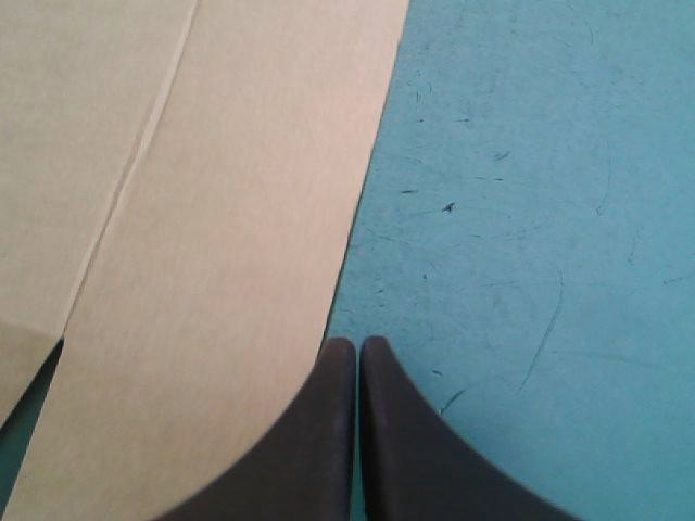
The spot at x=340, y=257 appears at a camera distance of twenty-three centimetres.
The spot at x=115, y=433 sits twenty-one centimetres from the camera.
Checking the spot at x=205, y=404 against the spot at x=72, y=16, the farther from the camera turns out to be the spot at x=72, y=16.
